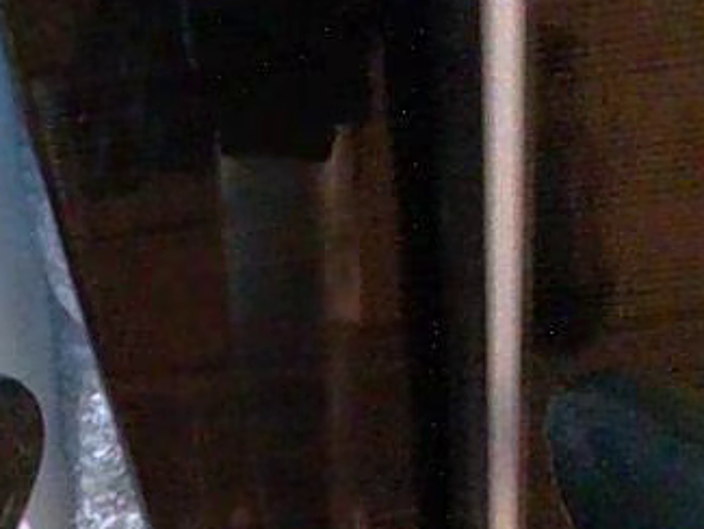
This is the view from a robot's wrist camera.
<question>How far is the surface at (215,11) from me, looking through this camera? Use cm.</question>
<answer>9.4 cm</answer>
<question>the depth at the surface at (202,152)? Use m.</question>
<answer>0.102 m</answer>
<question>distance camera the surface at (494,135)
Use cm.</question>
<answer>9.1 cm</answer>
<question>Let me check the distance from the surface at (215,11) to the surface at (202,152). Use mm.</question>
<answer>16 mm</answer>
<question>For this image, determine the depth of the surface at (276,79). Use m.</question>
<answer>0.098 m</answer>
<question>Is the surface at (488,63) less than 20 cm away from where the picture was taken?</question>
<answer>Yes</answer>
